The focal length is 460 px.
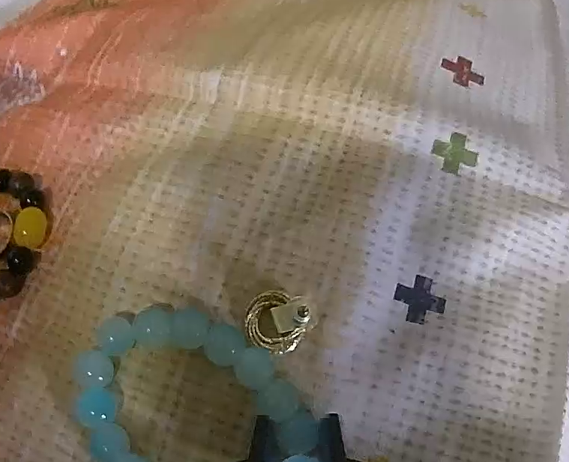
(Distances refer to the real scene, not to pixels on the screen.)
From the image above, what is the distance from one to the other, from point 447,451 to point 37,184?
0.537ft

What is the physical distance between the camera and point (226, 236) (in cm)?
14.3

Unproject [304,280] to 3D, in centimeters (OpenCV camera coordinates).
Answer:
(0.6, 1.5, 13.6)

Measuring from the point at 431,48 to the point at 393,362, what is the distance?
14.4 cm

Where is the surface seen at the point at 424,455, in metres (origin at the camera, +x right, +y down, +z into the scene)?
(0.038, 0.060, 0.110)

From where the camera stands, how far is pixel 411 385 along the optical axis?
0.121 m

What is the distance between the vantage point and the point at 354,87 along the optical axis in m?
0.173

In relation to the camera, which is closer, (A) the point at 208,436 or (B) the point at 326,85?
(A) the point at 208,436

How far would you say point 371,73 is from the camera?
0.179 m

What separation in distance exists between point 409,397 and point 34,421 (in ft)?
0.360

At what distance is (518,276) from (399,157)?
58 mm

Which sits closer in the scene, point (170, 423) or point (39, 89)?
point (170, 423)

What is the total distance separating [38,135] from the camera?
0.541ft

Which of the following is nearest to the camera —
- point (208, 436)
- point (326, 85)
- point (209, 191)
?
point (208, 436)

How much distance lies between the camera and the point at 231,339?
0.126 meters

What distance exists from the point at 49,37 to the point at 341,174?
15.8 centimetres

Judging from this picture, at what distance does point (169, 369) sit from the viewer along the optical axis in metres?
0.122

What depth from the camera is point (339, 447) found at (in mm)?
97

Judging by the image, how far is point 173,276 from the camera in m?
0.136

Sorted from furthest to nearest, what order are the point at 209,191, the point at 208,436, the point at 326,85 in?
the point at 326,85
the point at 209,191
the point at 208,436

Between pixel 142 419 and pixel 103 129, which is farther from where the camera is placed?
pixel 103 129

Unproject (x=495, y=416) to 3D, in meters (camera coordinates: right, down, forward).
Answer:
(0.061, 0.052, 0.115)

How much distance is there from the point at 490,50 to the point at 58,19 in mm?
211
